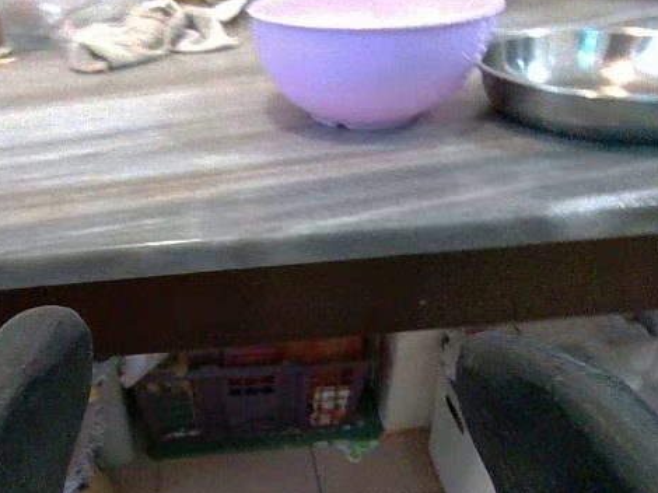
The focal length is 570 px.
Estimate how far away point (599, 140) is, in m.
0.304
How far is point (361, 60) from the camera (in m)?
0.284
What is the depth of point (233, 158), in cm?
31.5
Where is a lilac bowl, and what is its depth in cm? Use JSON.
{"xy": [374, 51], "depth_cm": 27.8}
